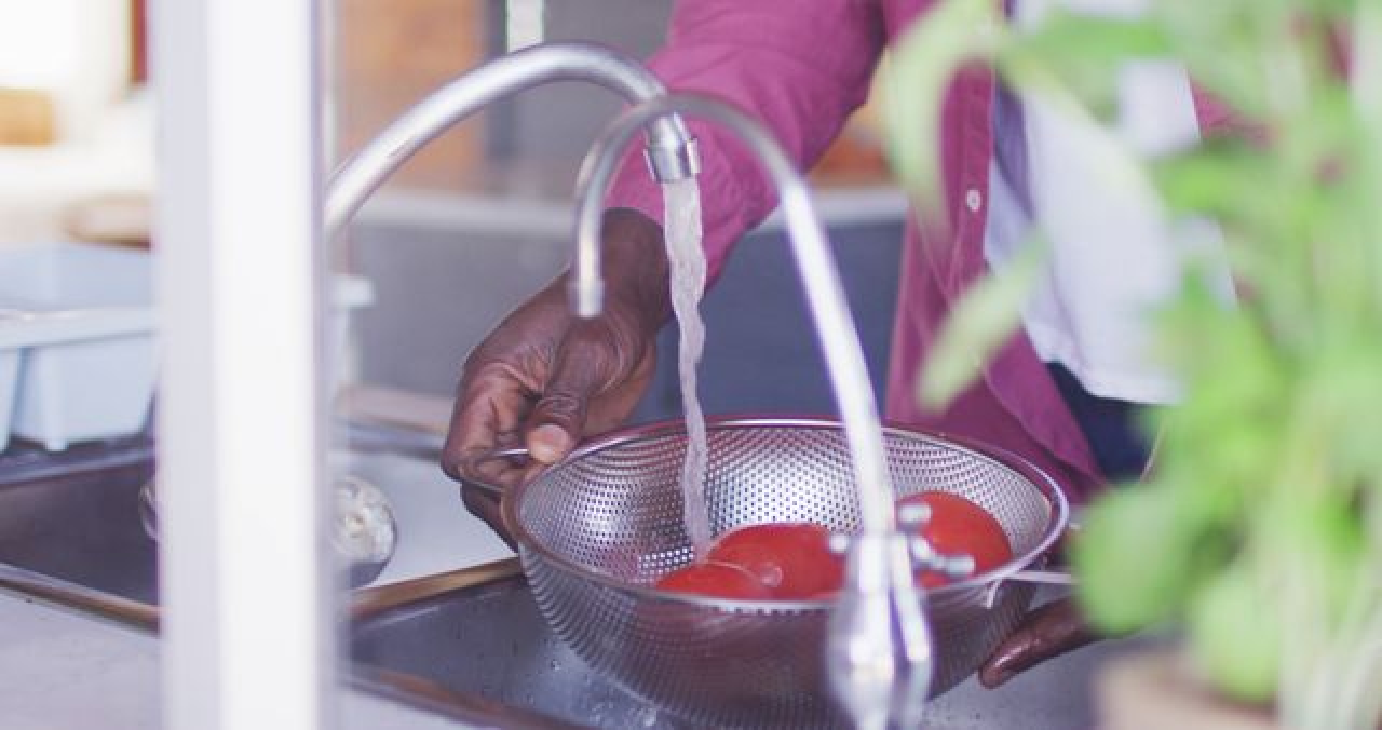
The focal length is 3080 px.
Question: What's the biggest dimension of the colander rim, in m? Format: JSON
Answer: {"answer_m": 0.26}

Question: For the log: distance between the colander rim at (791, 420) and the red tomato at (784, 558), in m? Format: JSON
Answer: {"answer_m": 0.15}

